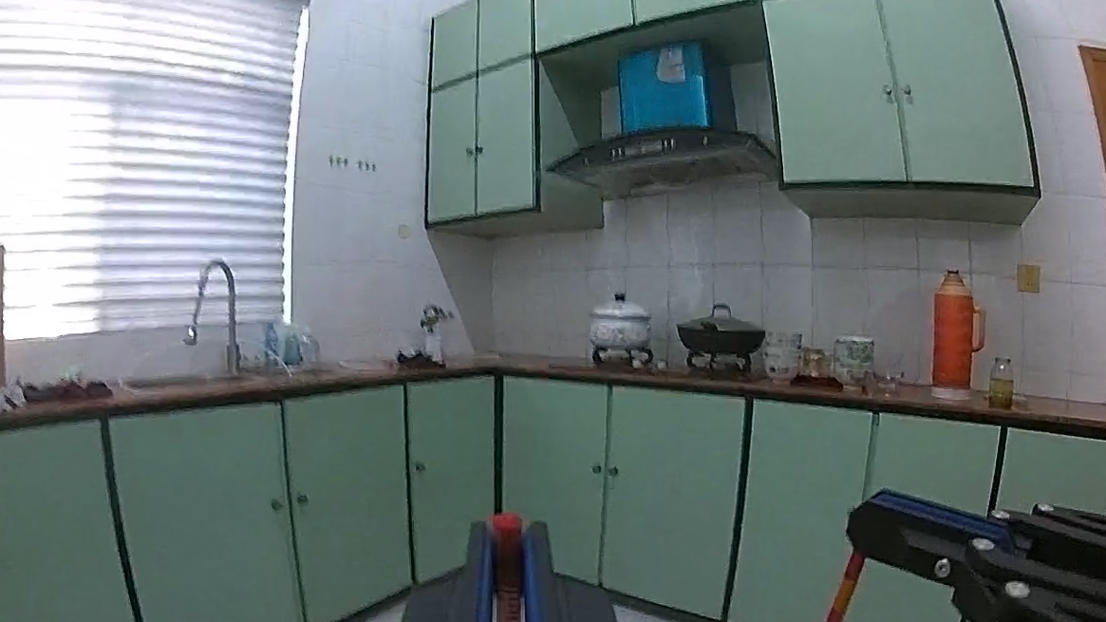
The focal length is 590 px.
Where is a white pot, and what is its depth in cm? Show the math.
Pixel: (622, 326)
Edge pixels: (591, 321), (650, 321)
Span in pixels = 650 - 591 = 59 px
True span: about 20.9 cm
Depth = focal length * true span / span in pixels = 590 * 20.9 / 59 = 209.0 cm
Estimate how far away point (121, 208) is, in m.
1.53
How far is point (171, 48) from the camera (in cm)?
153.5
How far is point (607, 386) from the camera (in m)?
1.82
